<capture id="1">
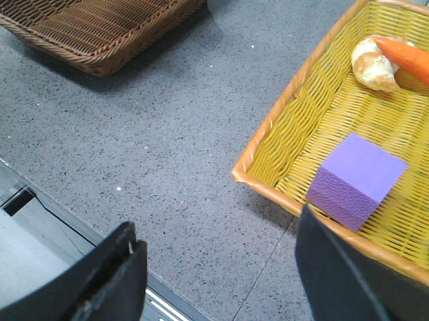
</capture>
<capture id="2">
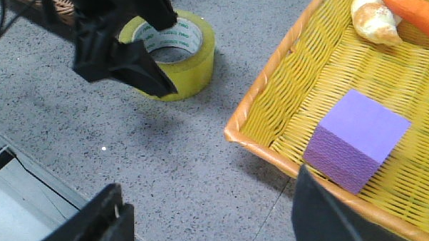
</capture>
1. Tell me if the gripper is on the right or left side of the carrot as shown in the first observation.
Left.
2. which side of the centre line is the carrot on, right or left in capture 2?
Right.
